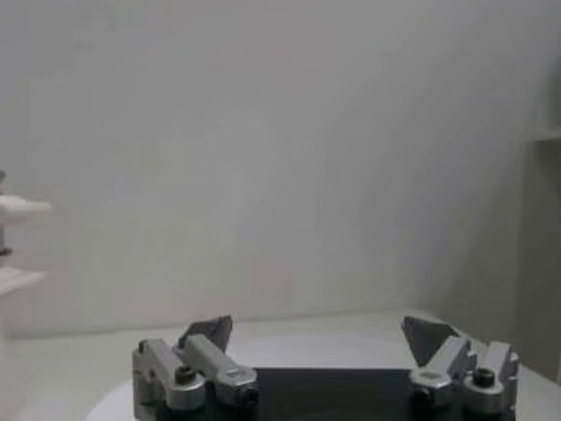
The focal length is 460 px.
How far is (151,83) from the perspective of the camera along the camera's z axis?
683 millimetres

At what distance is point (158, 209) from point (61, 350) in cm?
22.8

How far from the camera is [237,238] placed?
699 millimetres

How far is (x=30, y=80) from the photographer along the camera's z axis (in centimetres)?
66.3

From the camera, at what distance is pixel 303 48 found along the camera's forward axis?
0.71 m

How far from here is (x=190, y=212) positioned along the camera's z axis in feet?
2.27

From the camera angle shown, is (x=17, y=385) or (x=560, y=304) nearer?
(x=17, y=385)

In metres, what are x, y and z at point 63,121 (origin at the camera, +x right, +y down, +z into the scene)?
(-0.311, -0.127, 0.668)

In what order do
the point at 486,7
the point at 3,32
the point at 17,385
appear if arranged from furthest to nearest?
the point at 486,7 → the point at 3,32 → the point at 17,385

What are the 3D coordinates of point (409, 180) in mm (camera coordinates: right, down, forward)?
(208, -48, 731)

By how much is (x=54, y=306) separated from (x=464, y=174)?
2.185 feet

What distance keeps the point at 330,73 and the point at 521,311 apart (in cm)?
51.4

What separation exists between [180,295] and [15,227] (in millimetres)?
251

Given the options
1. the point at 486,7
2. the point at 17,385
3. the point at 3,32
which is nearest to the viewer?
the point at 17,385

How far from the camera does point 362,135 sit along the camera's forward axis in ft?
2.37

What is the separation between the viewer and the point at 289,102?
0.71 metres

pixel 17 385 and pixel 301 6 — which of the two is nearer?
pixel 17 385

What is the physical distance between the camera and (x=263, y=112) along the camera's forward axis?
2.302ft

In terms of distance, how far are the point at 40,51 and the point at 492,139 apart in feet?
2.33

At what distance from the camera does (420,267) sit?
736 mm

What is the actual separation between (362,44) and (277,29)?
0.14 m

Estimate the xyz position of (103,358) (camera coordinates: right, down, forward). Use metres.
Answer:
(-0.212, 0.178, 0.550)
